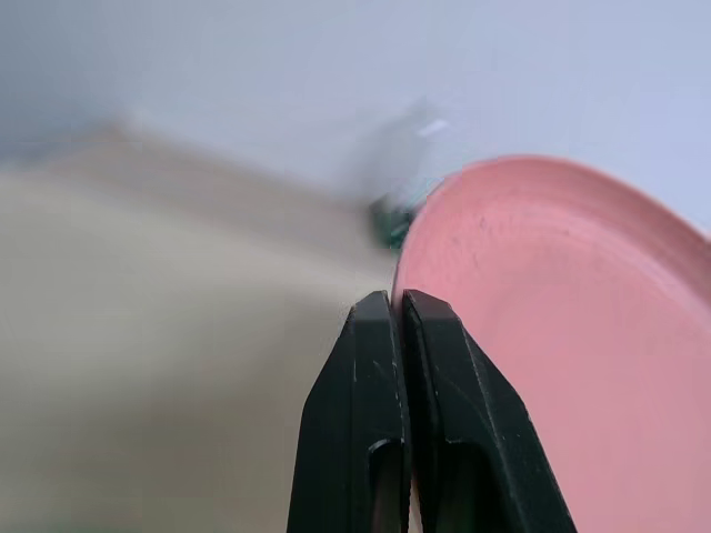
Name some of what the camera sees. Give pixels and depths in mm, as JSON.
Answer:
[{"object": "pink plate", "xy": [556, 344], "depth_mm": 153}]

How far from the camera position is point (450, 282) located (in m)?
0.141

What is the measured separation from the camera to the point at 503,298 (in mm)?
154

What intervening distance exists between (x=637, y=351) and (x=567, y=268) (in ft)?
0.137

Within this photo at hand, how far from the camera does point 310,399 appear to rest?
6.6 cm

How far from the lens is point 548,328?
0.156m

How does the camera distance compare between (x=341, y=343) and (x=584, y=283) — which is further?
(x=584, y=283)

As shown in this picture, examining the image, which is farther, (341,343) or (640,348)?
(640,348)

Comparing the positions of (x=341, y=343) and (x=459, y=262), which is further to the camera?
(x=459, y=262)

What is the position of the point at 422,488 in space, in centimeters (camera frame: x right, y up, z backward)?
(1.0, -3.4, -6.7)

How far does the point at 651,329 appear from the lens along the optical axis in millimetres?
180

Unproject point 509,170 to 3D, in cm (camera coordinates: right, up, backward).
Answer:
(5.9, 3.8, -17.1)

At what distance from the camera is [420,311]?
3.30 inches

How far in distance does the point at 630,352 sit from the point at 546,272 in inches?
1.77

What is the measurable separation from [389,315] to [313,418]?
25mm

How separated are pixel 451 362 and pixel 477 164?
10.9 centimetres

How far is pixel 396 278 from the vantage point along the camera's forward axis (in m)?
0.106

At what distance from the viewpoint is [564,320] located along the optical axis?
163mm
